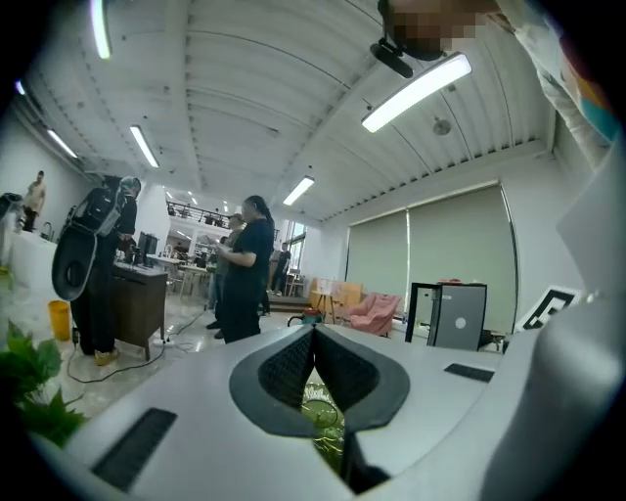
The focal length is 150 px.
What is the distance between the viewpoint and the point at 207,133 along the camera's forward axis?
66.63 inches

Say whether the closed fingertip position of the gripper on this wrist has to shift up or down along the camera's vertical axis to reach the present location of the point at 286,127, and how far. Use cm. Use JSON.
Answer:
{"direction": "up", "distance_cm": 178.2}

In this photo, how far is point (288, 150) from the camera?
2.100 meters

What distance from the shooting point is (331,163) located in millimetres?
2291

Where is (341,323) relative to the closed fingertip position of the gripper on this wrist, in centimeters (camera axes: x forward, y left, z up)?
(269.9, -60.1, -139.2)

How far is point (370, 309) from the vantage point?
246.8cm

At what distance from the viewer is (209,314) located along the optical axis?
7.384 feet

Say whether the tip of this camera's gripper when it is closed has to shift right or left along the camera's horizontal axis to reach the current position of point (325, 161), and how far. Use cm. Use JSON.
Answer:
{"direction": "right", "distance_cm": 21.7}

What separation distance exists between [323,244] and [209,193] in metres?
3.585

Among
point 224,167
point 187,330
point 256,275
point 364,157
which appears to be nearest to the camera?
point 256,275

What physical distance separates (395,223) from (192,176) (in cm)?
486.2

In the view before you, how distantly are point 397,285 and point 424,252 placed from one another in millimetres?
792

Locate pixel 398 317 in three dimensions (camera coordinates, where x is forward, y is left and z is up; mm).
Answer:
(2414, -1626, -1223)

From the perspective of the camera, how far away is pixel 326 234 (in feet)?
15.050

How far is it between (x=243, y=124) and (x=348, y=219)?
10.124ft

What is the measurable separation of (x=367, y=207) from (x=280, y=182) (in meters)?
2.054

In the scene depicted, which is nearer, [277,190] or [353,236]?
[277,190]

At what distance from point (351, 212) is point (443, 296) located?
315.3 cm

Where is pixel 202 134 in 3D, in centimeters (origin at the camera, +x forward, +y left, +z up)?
(169.3, 177.5, 192.7)

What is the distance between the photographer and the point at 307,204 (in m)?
3.857

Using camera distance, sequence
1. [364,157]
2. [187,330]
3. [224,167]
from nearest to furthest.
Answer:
1. [187,330]
2. [364,157]
3. [224,167]

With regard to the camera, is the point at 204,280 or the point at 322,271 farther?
the point at 322,271

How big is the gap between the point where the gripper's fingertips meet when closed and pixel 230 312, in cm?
110.8

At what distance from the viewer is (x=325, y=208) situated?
157.51 inches

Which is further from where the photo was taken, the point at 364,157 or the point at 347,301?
the point at 347,301

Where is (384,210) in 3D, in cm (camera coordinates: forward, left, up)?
(287.5, -154.0, 88.0)

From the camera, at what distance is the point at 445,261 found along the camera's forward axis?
76.96 inches
